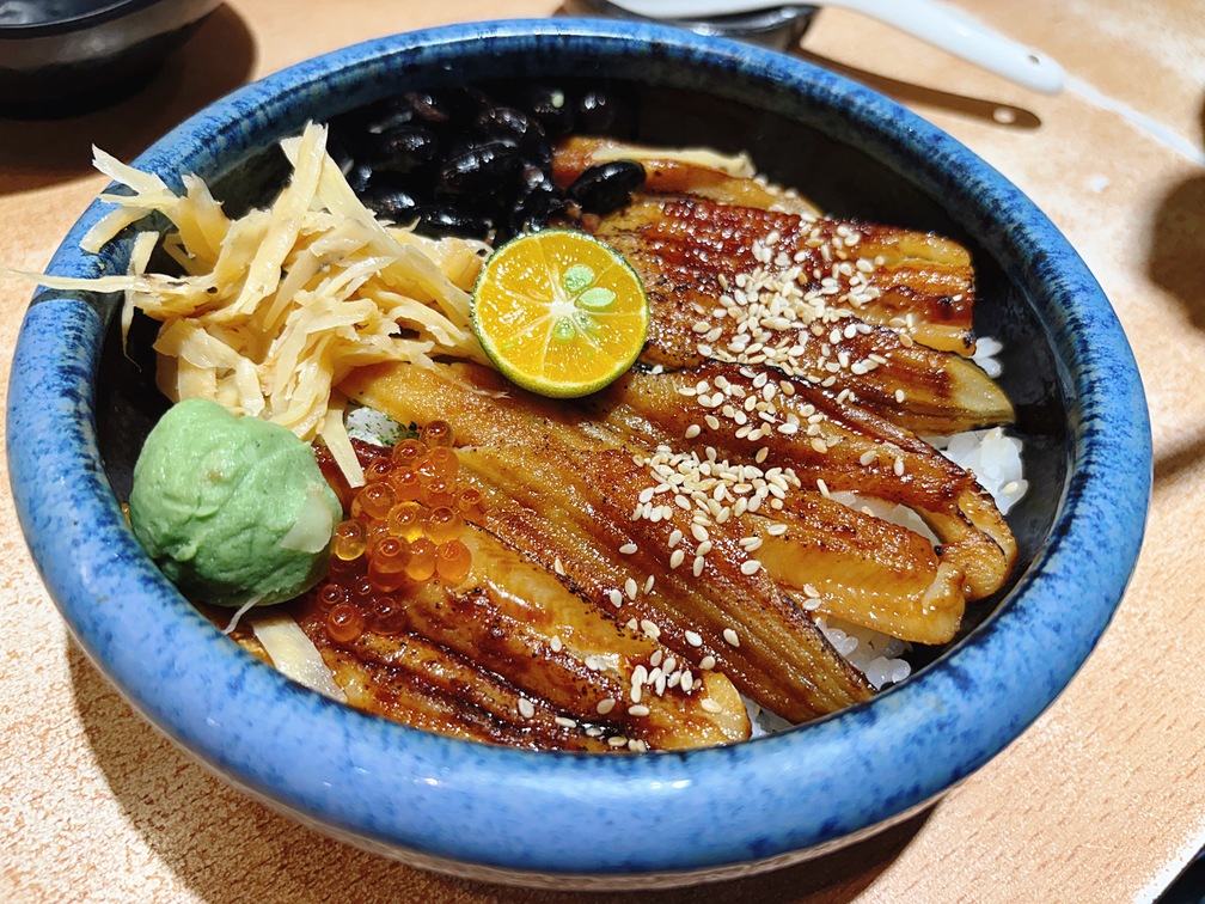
Query: Out of the spot at x=227, y=666 and the spot at x=568, y=472, which one is the farther away?
Result: the spot at x=568, y=472
Query: What's the z-distance of the black bean seen at x=402, y=148 from the camera? A rough figure will do.
Result: 25 centimeters
Query: How far does the camera sit from the citrus slice seen at x=560, y=312? A rough figure will do.
Result: 22 centimeters
Query: How far back from the lens is the spot at x=741, y=362? A rough figure will do.
Result: 23 centimeters
Query: Where along the depth axis is the spot at x=994, y=217, counting from the camera? A rough figure will do.
Result: 22 centimeters
Query: If I drew a straight line from the citrus slice seen at x=560, y=312 to the spot at x=741, y=362, how long would it be? A rough figure will do.
Result: 3 centimeters
